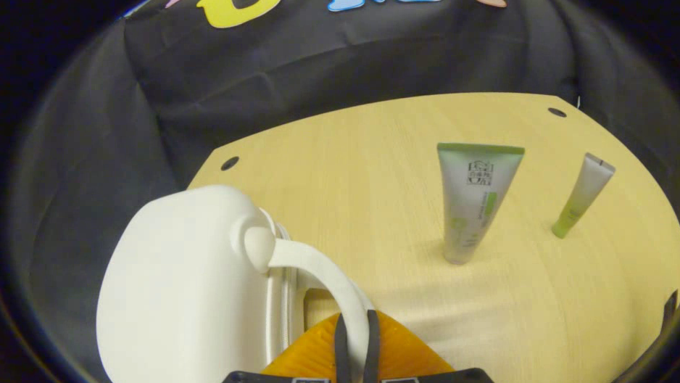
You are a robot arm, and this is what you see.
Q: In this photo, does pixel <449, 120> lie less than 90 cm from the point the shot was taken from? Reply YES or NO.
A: YES
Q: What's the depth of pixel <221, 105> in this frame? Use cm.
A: 82.4
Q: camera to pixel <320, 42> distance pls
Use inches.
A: 25.9
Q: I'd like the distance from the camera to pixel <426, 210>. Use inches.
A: 11.1
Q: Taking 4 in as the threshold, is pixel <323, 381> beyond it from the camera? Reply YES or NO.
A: NO
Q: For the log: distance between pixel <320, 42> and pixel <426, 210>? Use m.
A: 0.757
